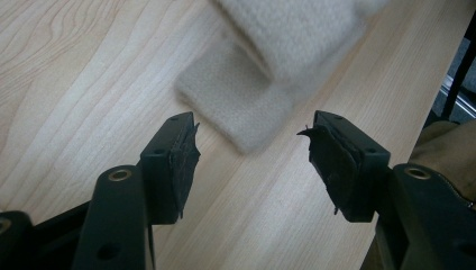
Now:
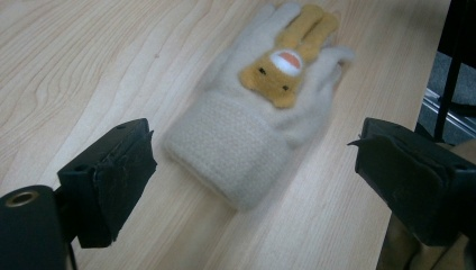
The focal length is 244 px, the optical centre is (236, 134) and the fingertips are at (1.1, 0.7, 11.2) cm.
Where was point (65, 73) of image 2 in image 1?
[81, 8]
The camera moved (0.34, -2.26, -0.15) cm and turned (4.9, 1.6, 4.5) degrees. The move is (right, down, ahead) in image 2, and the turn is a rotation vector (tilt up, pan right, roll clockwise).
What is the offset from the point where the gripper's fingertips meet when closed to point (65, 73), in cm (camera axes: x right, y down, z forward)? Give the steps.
Match in image 1: (81, 8)
Lens distortion: small
With the camera's turn undone = (81, 8) rotated by (-4.9, -1.6, -4.5) degrees = (69, 44)
Shift in y = 44 - 73 = -29 px
Pixels from centre = 44 - 134 = -90 px
Depth = (focal length · move down - pixels from centre · move ahead) / shift = (244 · (-2.26) - (-90) · (-0.15)) / (-29) = (-551.44 - 13.5) / (-29) = -564.94 / (-29) = 19.5 cm
Right of the camera ≈ -13.9 cm
Down from the camera ≈ -4.9 cm
Offset = (right, down, depth) - fingertips = (-13.9, -4.9, 19.5) - (1.1, 0.7, 11.2) = (-15.0, -5.6, 8.3) cm
Between the fingers? no
